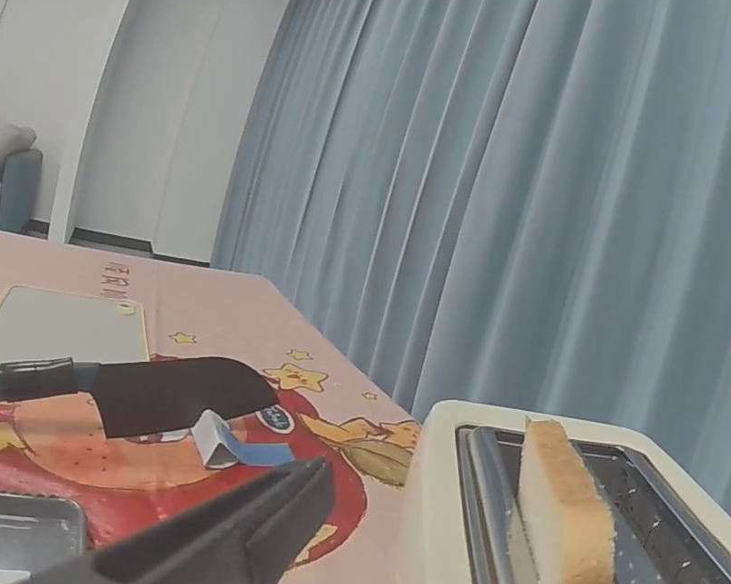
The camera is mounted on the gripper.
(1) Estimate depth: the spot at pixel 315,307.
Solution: 209.8 cm
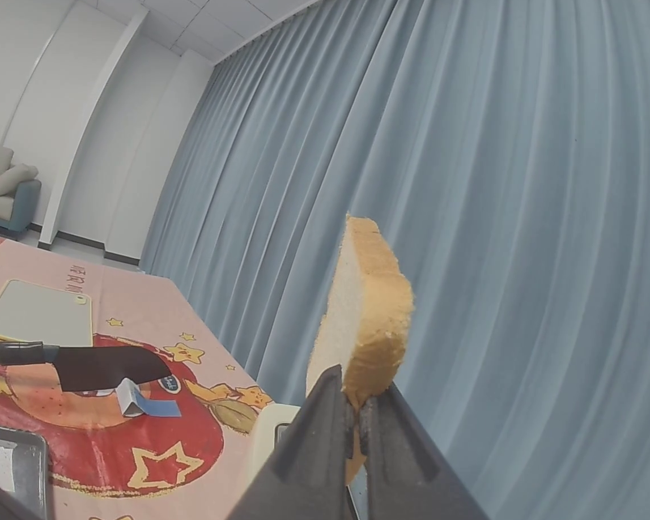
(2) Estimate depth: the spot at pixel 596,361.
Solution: 51.8 cm
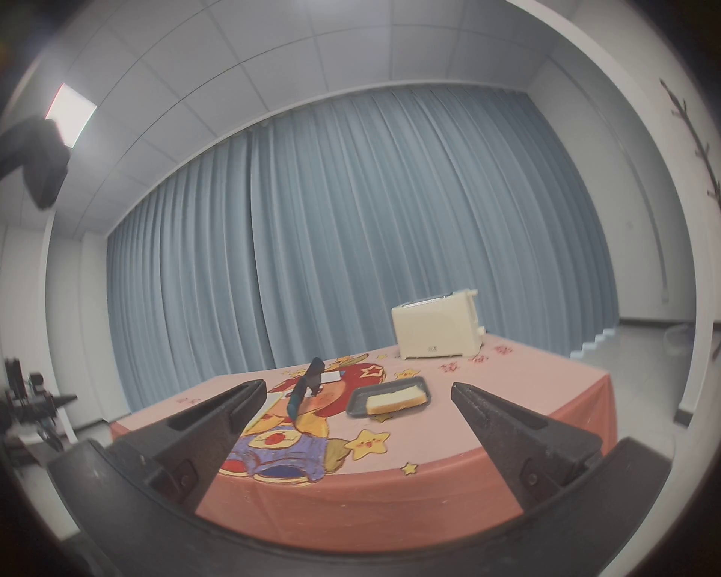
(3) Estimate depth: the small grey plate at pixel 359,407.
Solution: 34.0 cm
